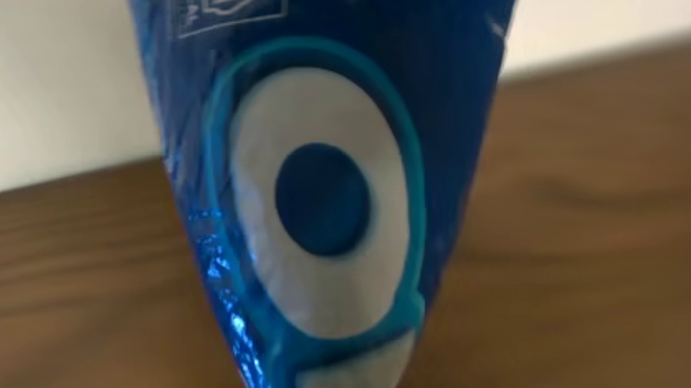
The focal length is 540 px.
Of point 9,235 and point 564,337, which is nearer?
point 9,235

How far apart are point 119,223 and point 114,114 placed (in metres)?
0.055

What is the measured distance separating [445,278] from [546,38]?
151 mm

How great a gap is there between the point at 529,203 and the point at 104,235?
0.719ft

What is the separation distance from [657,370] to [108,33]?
288 mm

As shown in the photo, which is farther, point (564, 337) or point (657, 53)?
point (657, 53)

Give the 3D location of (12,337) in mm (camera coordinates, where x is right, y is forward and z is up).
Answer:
(-145, 222, -63)

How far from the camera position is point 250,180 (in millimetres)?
63

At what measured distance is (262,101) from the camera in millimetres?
64

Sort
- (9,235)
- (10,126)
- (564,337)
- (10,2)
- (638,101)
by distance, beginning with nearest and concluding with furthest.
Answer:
(10,2), (10,126), (9,235), (564,337), (638,101)

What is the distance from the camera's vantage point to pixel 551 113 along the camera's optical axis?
32.6 cm

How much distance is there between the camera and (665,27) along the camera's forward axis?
1.161 feet

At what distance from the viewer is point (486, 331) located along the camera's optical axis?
26.0 centimetres

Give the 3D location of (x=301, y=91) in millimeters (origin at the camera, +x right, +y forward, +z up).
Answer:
(-5, 64, 12)

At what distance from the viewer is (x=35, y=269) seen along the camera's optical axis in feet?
0.773

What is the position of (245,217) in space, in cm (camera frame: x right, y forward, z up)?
(-1.2, 6.3, -0.3)

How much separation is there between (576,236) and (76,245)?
0.830ft

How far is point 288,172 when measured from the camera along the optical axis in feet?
0.207

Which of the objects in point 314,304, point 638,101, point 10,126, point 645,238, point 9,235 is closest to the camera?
point 314,304

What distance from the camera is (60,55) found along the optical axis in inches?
7.36

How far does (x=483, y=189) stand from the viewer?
29.5 centimetres

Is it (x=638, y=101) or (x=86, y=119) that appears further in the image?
(x=638, y=101)

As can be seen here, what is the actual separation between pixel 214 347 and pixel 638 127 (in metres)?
0.276
